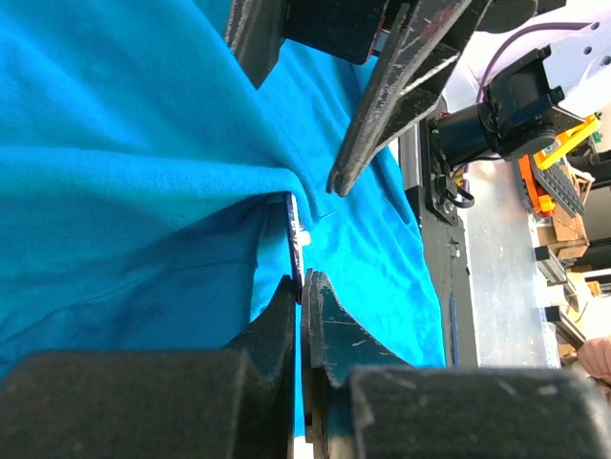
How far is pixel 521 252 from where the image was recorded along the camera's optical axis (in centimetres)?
74.2

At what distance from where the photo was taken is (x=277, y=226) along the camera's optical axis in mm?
142

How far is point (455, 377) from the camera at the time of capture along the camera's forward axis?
3.2 centimetres

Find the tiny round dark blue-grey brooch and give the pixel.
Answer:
(292, 239)

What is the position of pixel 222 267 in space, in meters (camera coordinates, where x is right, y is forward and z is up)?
(-0.028, 0.140, -0.013)

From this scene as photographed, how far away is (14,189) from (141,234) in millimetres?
35

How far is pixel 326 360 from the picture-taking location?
0.07 metres

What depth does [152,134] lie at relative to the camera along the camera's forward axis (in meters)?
0.13

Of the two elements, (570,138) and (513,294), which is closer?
(513,294)

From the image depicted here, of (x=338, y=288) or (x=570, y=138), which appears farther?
(x=570, y=138)

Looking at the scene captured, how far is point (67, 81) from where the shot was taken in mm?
130

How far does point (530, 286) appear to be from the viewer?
0.73 m

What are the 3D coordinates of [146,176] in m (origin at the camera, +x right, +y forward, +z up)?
(-0.046, 0.119, 0.015)

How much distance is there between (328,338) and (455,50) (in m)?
0.14

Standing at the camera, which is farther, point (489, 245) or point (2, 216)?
point (489, 245)

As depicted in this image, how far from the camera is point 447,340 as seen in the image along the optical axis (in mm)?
398

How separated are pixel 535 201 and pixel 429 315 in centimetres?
63.1

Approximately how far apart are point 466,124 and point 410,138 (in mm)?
64
